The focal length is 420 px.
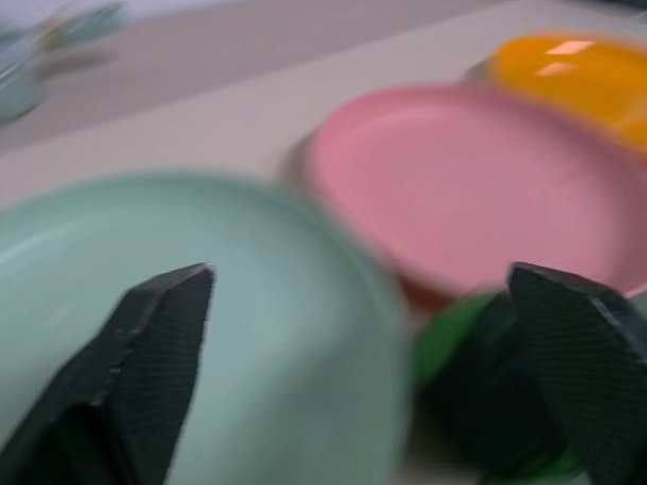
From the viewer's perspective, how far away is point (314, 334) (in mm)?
160

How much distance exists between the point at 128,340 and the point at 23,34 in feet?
1.231

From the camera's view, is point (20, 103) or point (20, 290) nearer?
point (20, 290)

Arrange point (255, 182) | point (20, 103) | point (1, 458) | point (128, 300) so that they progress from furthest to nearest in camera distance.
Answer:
point (20, 103)
point (255, 182)
point (128, 300)
point (1, 458)

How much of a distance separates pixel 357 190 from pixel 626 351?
0.595 feet

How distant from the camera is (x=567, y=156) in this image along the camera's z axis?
267 millimetres

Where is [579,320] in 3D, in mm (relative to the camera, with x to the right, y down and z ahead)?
(45, 14, 72)

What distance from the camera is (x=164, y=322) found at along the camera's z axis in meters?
0.073

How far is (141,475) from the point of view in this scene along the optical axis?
63 millimetres

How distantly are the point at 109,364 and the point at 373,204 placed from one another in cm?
18.2

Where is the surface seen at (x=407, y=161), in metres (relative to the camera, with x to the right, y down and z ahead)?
(0.052, -0.051, 0.262)

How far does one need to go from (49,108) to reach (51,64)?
7.8 cm

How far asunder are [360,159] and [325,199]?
52 millimetres

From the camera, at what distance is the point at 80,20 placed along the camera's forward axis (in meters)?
0.331

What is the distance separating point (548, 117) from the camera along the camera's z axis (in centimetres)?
28.0

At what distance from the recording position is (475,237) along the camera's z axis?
219 mm

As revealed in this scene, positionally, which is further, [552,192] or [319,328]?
[552,192]

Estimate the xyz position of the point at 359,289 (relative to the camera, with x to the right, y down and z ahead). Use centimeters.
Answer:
(1.4, 1.9, 16.7)

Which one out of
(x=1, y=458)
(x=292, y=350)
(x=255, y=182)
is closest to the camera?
(x=1, y=458)

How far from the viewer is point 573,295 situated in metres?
0.074

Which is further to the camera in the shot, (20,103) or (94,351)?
(20,103)

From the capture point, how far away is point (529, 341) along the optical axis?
0.090 metres

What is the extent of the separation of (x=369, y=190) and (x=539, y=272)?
0.156m
